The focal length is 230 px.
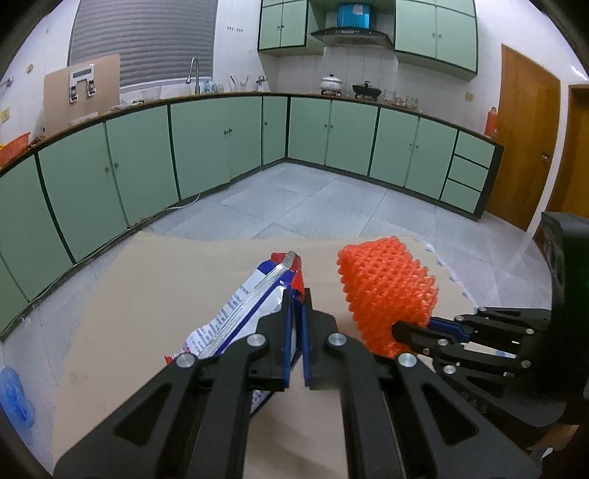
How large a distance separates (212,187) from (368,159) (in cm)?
140.9

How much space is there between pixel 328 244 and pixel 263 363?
0.974 feet

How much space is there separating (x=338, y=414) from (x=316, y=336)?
0.465 ft

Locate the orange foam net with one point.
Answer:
[388, 284]

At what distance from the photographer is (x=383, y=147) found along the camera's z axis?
1815 millimetres

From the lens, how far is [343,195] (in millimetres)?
1782

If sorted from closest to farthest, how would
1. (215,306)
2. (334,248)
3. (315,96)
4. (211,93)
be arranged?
(215,306) < (334,248) < (211,93) < (315,96)

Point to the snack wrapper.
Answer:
[243,313]

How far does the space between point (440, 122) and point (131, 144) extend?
2.24 m

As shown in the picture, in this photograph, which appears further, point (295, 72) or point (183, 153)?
point (295, 72)

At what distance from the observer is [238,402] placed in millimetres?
49

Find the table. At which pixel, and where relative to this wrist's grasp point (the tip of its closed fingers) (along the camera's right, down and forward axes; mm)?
(155, 295), offset (-185, 36, 119)

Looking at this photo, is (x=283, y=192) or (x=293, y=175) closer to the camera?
(x=283, y=192)

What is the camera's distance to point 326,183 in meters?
1.96

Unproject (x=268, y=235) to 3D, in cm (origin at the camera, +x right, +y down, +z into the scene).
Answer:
(-15.5, -3.5, 127.3)

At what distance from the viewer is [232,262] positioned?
312 mm

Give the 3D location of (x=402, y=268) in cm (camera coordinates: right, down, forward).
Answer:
(8.6, 2.2, 17.0)

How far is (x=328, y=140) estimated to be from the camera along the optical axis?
2.06 metres

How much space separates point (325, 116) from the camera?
194.4cm

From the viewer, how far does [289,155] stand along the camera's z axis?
2375 mm
